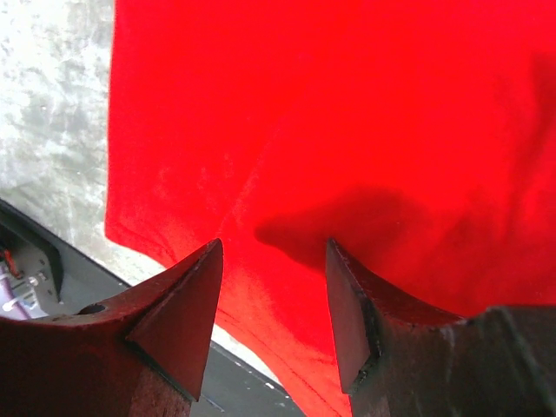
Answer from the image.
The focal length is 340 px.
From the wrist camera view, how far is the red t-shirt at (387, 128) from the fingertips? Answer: 6.8 centimeters
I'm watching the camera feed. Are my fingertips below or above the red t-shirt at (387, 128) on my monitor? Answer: below
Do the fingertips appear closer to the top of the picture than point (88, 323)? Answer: yes
